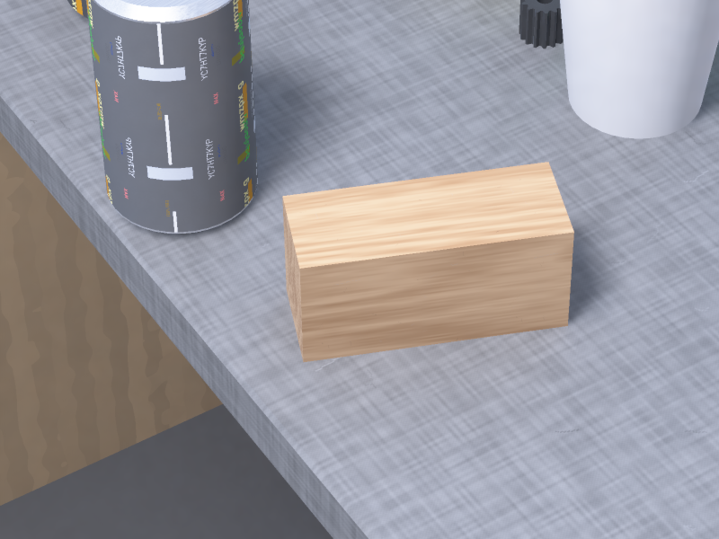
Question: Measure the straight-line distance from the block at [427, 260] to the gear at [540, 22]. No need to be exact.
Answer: about 8 inches

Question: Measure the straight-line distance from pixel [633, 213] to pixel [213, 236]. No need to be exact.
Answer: about 7 inches

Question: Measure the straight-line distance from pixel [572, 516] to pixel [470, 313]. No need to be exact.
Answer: about 4 inches

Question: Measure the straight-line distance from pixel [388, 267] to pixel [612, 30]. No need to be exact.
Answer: about 6 inches

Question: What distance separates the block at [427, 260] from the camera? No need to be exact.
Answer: about 38 inches

